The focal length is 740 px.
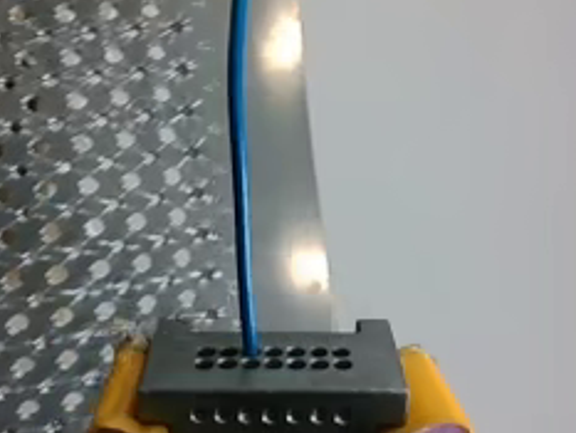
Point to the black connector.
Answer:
(275,382)

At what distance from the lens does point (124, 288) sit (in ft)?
1.17

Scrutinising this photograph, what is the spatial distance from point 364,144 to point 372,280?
7.6cm

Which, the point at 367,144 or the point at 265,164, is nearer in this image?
the point at 265,164

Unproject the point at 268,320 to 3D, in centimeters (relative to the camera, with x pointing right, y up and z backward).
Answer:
(-1.0, -5.3, -37.5)

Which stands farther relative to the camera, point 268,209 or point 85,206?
point 268,209

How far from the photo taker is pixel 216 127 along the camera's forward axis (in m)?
0.37

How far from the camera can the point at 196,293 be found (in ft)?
1.20

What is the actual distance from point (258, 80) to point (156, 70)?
0.05 meters

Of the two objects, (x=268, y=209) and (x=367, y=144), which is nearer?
(x=268, y=209)

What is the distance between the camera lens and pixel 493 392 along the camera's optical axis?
43.7 centimetres

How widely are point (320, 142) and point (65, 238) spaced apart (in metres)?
0.14

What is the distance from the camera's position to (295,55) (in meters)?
0.38

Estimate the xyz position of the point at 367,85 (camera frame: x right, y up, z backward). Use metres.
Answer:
(0.044, 0.072, -0.418)

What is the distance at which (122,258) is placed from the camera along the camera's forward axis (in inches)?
14.06

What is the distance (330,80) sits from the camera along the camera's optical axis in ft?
1.34

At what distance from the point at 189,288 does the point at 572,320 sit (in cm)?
24.0

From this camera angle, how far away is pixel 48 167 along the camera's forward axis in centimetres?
34.9
